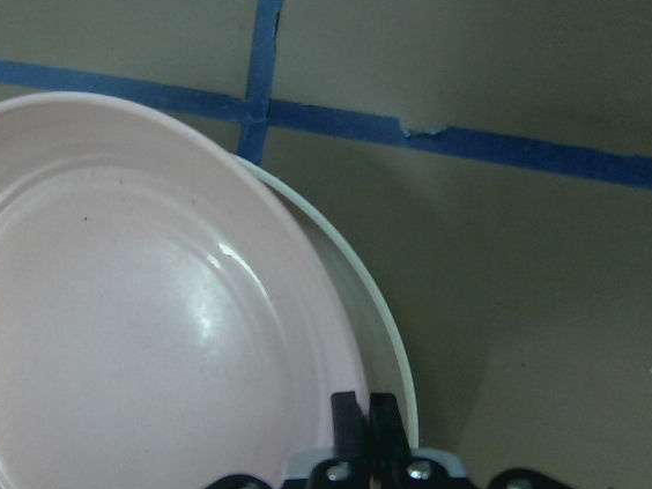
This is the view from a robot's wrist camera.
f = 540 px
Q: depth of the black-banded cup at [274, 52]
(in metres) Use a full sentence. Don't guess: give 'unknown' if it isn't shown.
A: unknown
Q: Estimate the camera's range to the pink plate at [120, 336]. (in metres) Use a full sentence. Don't guess: give 'unknown' if it isn't shown.
A: The z-distance from the camera to the pink plate at [120, 336] is 0.21 m.
Q: What's the z-distance of the spot at pixel [510, 250] from the camera (metres)? Use a full sentence.
A: Looking through the camera, the spot at pixel [510, 250] is about 0.18 m away.
Q: How far back from the lens is the cream plate at [385, 318] (metres)? Use a full sentence. Don't guess: give 'unknown' if it isn't shown.
A: Looking through the camera, the cream plate at [385, 318] is about 0.19 m away.
Q: Ranking the spot at pixel [616, 38] and the spot at pixel [161, 414] by distance from the camera, which comes out farther? Use a full sentence.
A: Between the spot at pixel [161, 414] and the spot at pixel [616, 38], the one that lies farther from the camera is the spot at pixel [161, 414].
